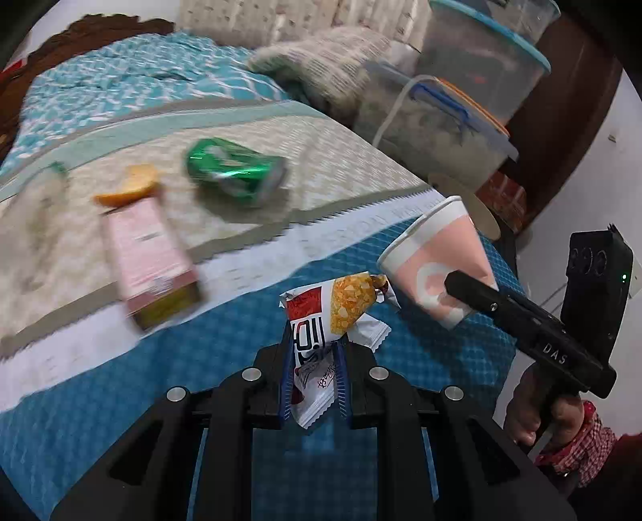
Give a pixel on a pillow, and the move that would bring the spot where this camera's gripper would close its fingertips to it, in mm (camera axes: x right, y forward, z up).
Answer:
[321, 68], offset (19, 384, 589)

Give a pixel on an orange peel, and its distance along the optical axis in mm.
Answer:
(129, 186), 175 mm

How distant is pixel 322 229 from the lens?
0.824 feet

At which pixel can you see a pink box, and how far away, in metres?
(149,257), 0.149 metres

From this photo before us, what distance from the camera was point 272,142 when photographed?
353 mm

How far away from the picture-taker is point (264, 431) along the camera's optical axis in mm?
126

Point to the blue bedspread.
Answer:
(120, 401)

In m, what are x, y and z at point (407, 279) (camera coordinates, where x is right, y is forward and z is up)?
(0.067, 0.168, -0.008)

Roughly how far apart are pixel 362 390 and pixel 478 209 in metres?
0.63

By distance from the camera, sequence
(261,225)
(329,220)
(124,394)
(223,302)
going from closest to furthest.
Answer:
1. (124,394)
2. (223,302)
3. (261,225)
4. (329,220)

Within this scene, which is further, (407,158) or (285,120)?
(407,158)

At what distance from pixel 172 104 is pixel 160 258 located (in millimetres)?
432

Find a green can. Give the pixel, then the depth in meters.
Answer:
[237, 170], 0.194 meters

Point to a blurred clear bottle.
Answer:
[44,188]

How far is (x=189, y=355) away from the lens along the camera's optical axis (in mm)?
140

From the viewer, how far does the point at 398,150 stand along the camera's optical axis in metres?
0.59

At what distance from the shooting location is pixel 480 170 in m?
0.50

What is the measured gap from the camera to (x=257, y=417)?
2.43 inches

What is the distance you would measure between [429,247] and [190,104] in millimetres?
526

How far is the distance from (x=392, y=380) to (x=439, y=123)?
634 mm

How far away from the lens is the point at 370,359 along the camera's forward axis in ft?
0.29

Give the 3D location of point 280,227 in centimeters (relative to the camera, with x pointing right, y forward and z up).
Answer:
(-3.3, 23.6, 4.1)

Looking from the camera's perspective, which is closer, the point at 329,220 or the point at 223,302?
the point at 223,302
